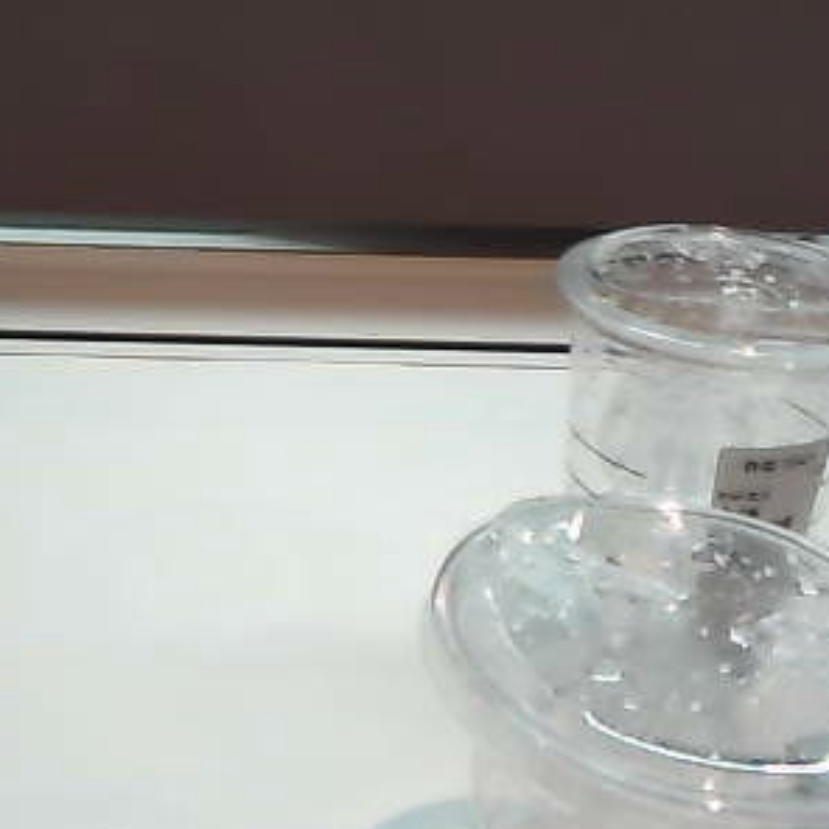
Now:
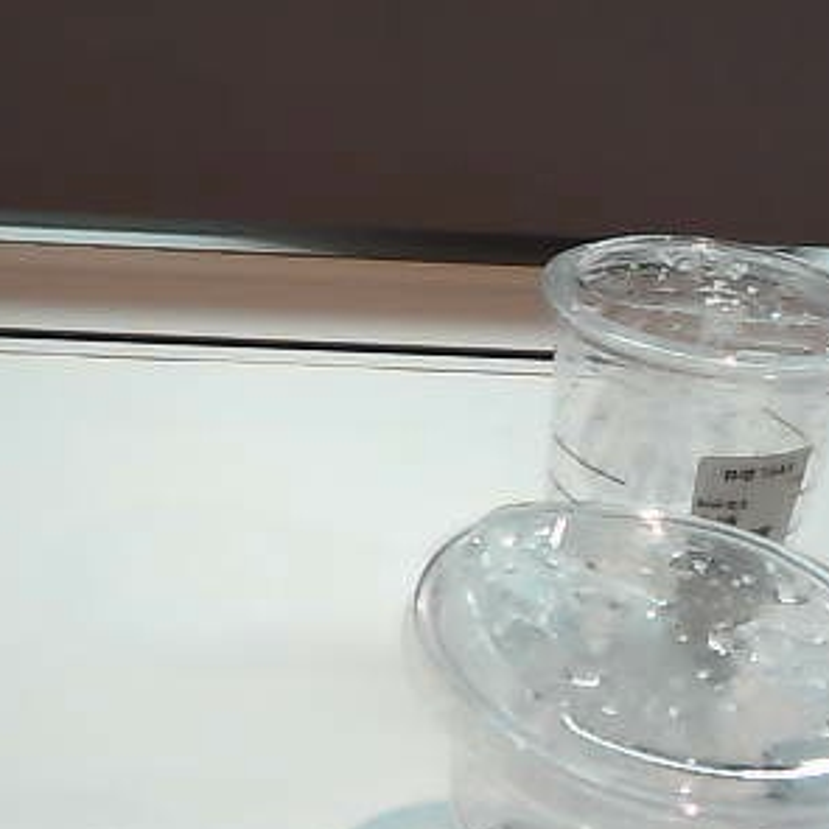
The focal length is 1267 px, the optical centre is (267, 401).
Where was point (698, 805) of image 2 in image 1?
[721, 800]
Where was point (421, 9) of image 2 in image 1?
[429, 3]
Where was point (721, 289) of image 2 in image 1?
[738, 279]
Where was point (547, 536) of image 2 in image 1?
[565, 530]
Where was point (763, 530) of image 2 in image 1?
[784, 522]
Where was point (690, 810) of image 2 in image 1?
[713, 806]
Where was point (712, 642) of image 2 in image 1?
[734, 636]
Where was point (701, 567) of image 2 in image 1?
[722, 559]
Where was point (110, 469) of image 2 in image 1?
[124, 469]
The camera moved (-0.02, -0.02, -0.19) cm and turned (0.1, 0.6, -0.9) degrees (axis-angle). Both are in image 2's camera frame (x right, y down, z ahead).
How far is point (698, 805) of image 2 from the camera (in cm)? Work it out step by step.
In image 1: (721, 800)
Lens distortion: small
Corrected for the turn = (721, 800) rotated by (-0.1, -0.6, 0.9) degrees = (700, 808)
Shift in y = 808 − 805 = 3 px, too small to triangulate
Depth ≈ 20.1 cm
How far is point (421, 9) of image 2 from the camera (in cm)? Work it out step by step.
In image 1: (429, 3)
Lens distortion: small
Corrected for the turn = (429, 3) rotated by (-0.1, -0.6, 0.9) degrees = (422, 8)
Shift in x = 422 − 421 = 1 px, too small to triangulate
Depth ≈ 66.7 cm
